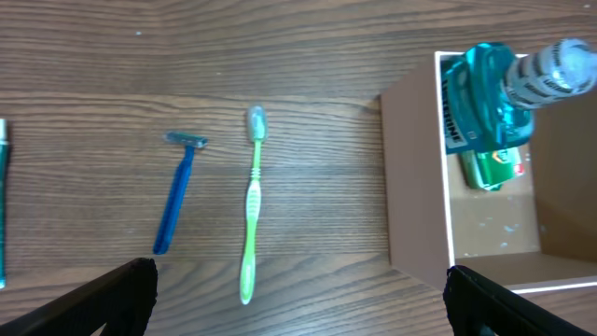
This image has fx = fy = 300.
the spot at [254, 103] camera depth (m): 0.307
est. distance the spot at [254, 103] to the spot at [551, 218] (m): 0.344
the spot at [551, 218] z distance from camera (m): 0.327
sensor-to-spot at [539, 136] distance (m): 0.339
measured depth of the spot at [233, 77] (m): 0.306
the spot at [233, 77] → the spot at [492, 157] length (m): 0.279
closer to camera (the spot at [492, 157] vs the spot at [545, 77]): spot at [545, 77]
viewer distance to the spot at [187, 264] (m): 0.283
